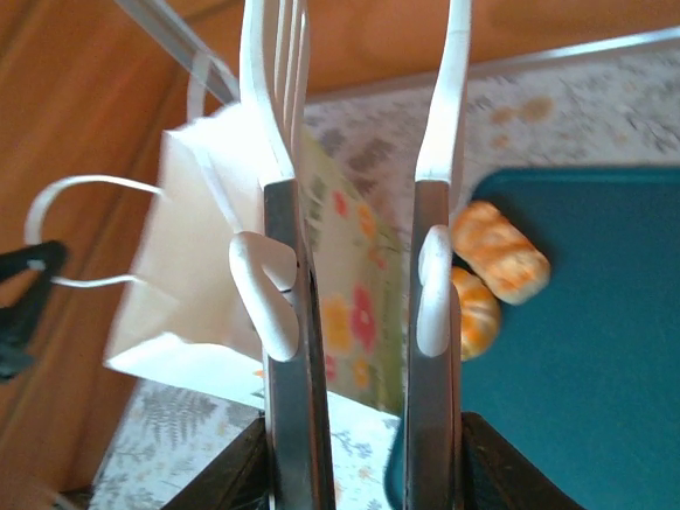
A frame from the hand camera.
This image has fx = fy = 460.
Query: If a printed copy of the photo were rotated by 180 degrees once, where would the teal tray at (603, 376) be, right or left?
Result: left
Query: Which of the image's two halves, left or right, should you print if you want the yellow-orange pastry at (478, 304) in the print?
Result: right
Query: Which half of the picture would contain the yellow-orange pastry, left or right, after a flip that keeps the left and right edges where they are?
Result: right
